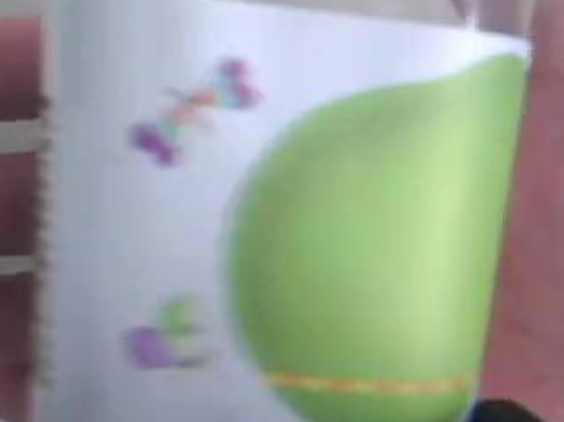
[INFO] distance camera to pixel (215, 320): 86 mm
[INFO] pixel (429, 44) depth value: 88 mm
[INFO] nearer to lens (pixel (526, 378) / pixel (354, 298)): pixel (354, 298)
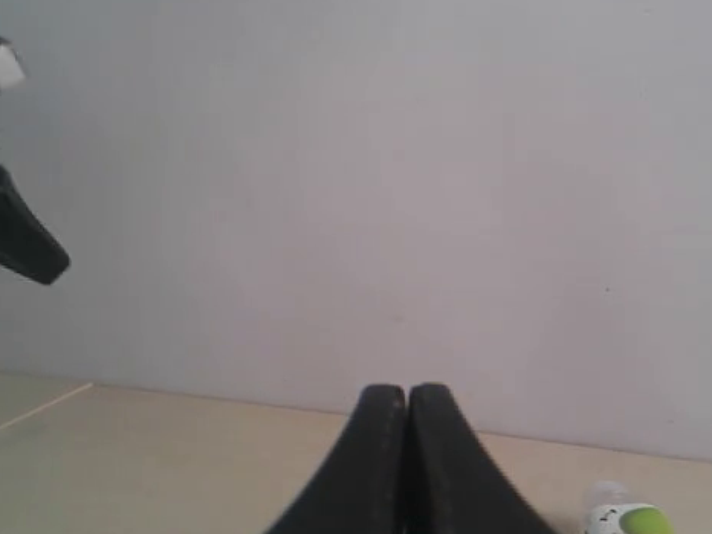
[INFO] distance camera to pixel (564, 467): 714 mm
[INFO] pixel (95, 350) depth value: 1034 mm
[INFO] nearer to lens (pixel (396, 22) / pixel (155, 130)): pixel (396, 22)
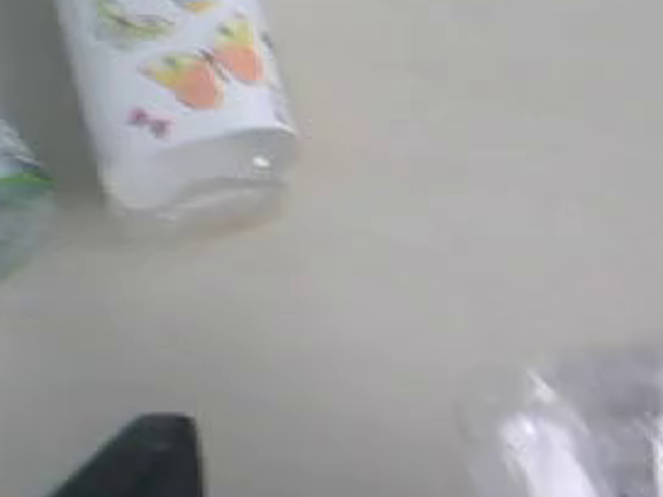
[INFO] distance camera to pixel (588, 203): 421 mm
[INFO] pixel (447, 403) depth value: 413 mm
